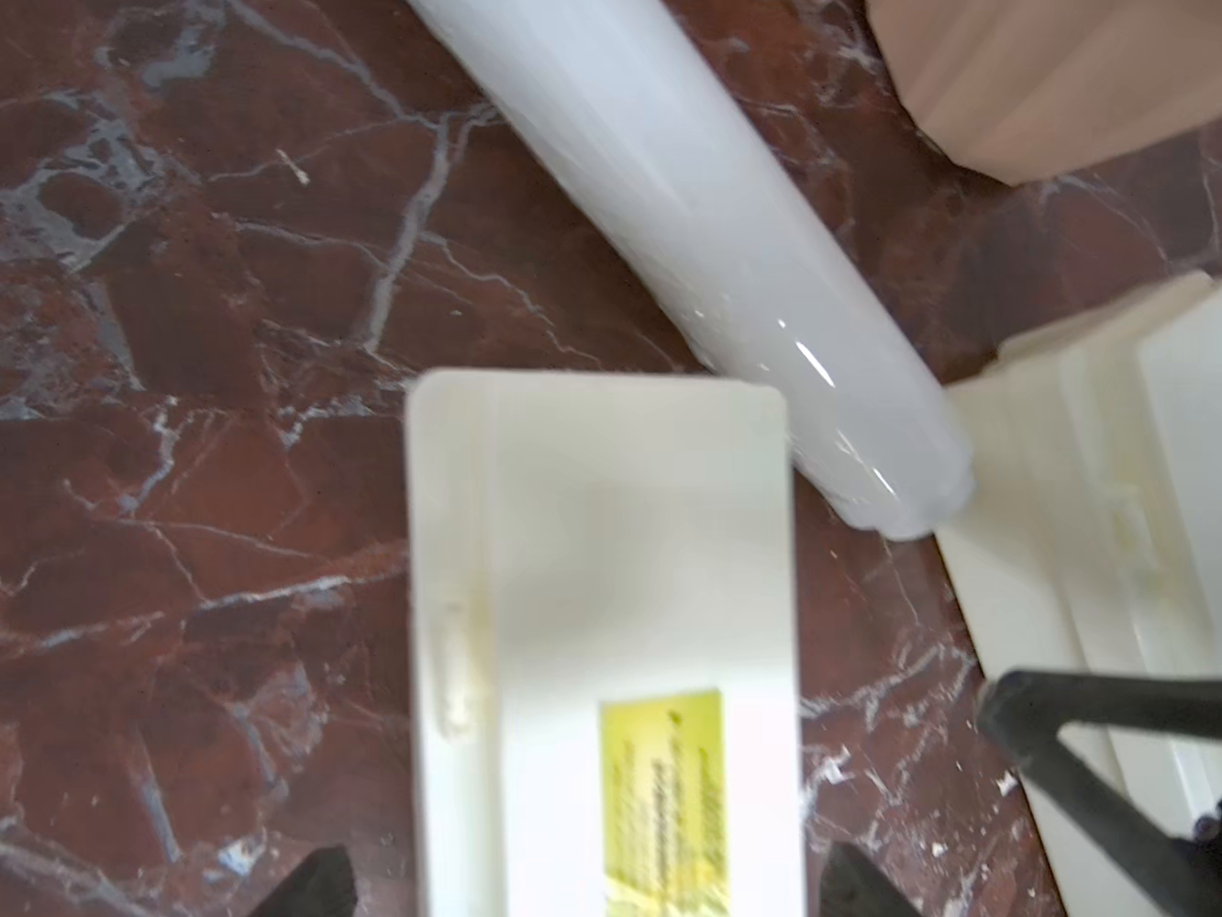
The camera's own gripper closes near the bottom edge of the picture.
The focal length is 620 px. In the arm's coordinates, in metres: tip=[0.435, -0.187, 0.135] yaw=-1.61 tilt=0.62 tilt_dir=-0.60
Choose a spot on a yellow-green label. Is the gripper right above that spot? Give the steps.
Yellow-green label: pixel (668, 889)
Where the gripper would land: (521, 793)
Error right in the picture ≈ 0.034 m
Error up in the picture ≈ -0.024 m
Picture right, in the arm's axes = (cos(yaw), sin(yaw)) = (cos(-1.61), sin(-1.61)) = (-0.039, -0.999)
Picture up, in the arm's axes = (-sin(yaw), cos(yaw)) = (0.999, -0.039)
Move = error right · picture right + error up · picture up = 0.034 · (-0.039, -0.999) + (-0.024) · (0.999, -0.039) = (-0.025, -0.033) m
Target = tip + move = (0.435, -0.187) + (-0.025, -0.033) = (0.410, -0.220) m
Distance to move = √((-0.025)² + (-0.033)²) = 0.041 m
Lined up (within 0.02 m)? 0.041 ≥ 0.02, so no
